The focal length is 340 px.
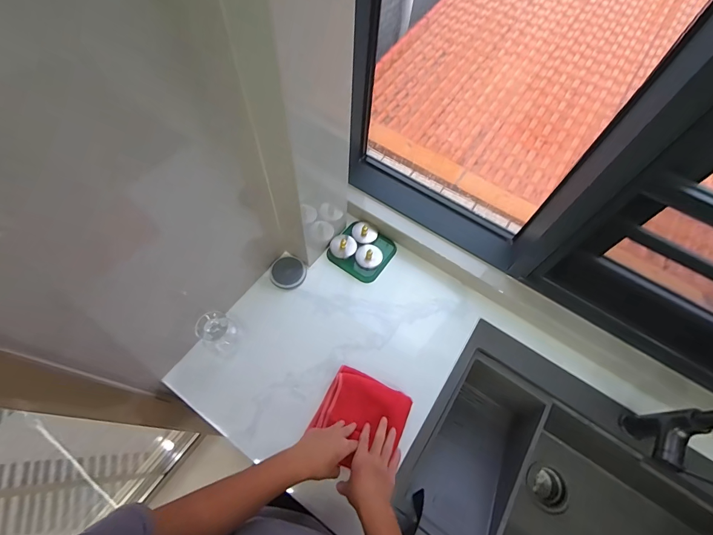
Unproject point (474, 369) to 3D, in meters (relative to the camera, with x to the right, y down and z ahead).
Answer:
(0.276, 0.238, 0.785)

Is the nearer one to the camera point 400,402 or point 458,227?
point 400,402

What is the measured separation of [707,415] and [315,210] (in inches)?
34.64

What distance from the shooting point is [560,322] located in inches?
30.81

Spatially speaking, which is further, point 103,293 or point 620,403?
point 620,403

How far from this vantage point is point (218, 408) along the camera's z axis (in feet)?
2.30

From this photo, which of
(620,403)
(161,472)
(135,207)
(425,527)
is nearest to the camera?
(135,207)

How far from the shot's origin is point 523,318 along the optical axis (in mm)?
816

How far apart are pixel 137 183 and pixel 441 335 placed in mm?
667

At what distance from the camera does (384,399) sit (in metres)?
0.67

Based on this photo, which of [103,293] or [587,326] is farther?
[587,326]

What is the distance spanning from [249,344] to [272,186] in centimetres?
34.8

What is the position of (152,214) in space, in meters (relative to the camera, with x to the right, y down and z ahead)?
(-0.337, -0.087, 0.555)

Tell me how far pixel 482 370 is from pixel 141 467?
1.36 m

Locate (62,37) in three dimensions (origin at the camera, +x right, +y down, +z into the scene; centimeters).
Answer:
(-26.8, -20.9, 30.7)

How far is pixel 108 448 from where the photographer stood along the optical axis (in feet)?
4.64

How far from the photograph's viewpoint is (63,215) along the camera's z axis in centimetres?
42.3

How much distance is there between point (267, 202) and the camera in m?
0.72

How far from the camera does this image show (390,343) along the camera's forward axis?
2.560ft

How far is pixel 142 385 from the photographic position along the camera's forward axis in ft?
2.19

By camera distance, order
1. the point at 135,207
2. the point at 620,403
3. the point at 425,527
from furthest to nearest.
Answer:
the point at 620,403 → the point at 425,527 → the point at 135,207

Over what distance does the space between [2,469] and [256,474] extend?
1615 millimetres

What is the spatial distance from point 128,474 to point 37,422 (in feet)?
1.62
